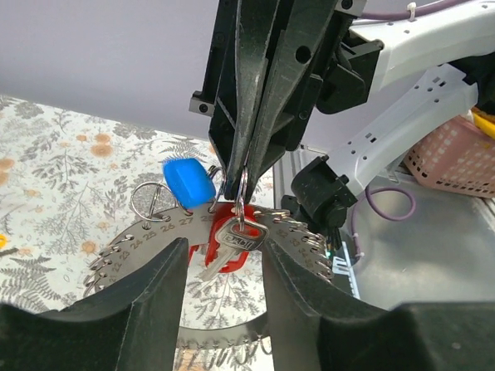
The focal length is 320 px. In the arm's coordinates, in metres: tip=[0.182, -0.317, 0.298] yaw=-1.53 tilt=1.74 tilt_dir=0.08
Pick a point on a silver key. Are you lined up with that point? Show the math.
Silver key: at (233, 241)
Spot straight below the gripper: (191, 349)
Gap right in the picture ≈ 0.006 m
Gap up in the picture ≈ 0.010 m
Picture right, in the arm's axes = (cos(yaw), sin(yaw)) = (cos(-1.53), sin(-1.53)) = (0.041, -0.999)
Picture up, in the arm's axes = (-sin(yaw), cos(yaw)) = (0.999, 0.041)
Move = gap right × picture right + gap up × picture up = 0.006 × (0.041, -0.999) + 0.010 × (0.999, 0.041) = (0.010, -0.006) m
Target = tip + move = (0.182, -0.317) + (0.010, -0.006) = (0.192, -0.323) m
Distance to move = √(0.010² + (-0.006)²) = 0.012 m
Lined up (within 0.02 m)? 0.012 < 0.02, so yes
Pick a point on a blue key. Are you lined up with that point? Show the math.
Blue key: at (189, 183)
Spot straight below the gripper: (191, 349)
Gap right in the picture ≈ -0.020 m
Gap up in the picture ≈ 0.003 m
Picture right, in the arm's axes = (cos(yaw), sin(yaw)) = (cos(-1.53), sin(-1.53)) = (0.041, -0.999)
Picture up, in the arm's axes = (-sin(yaw), cos(yaw)) = (0.999, 0.041)
Move = gap right × picture right + gap up × picture up = -0.020 × (0.041, -0.999) + 0.003 × (0.999, 0.041) = (0.002, 0.020) m
Target = tip + move = (0.182, -0.317) + (0.002, 0.020) = (0.184, -0.297) m
Distance to move = √(0.002² + 0.020²) = 0.02010 m
Lined up (within 0.02 m)? 0.02010 ≥ 0.02, so no
